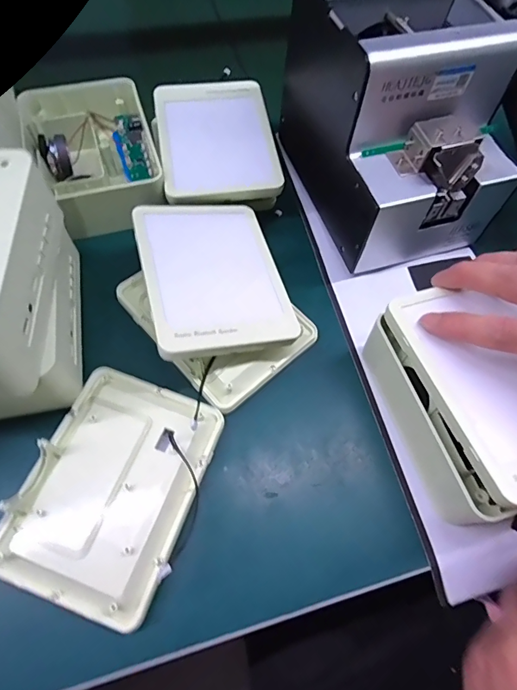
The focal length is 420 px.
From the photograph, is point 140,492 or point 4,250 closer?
point 4,250

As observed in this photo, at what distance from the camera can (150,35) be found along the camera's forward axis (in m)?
0.571

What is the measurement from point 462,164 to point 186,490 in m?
0.298

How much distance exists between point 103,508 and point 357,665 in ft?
0.818

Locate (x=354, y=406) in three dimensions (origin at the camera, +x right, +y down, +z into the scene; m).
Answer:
(0.071, 0.046, 0.310)

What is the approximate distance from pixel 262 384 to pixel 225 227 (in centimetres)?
13.2

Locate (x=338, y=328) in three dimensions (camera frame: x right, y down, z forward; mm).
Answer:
(64, -13, 337)

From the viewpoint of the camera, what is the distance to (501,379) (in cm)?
24.8

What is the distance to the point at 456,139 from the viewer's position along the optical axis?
295 millimetres

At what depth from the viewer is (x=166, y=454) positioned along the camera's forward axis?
0.878 feet

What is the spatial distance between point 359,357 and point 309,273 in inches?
3.47

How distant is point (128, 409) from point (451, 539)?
0.737 feet

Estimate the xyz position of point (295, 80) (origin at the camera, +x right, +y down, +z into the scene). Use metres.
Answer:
(0.033, -0.235, 0.371)

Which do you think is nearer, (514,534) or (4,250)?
(4,250)

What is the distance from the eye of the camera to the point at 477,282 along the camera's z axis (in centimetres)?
25.6

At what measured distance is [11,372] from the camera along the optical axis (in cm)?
22.1

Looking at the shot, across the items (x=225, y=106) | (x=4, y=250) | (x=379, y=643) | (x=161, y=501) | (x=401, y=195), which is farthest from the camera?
(x=225, y=106)

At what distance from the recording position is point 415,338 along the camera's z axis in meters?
0.260

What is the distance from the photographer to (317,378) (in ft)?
1.051

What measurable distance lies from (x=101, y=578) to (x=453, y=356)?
24.3 cm

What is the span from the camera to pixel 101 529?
247 millimetres

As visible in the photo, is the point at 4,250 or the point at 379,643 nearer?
the point at 4,250

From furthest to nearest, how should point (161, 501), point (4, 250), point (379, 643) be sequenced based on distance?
1. point (379, 643)
2. point (161, 501)
3. point (4, 250)
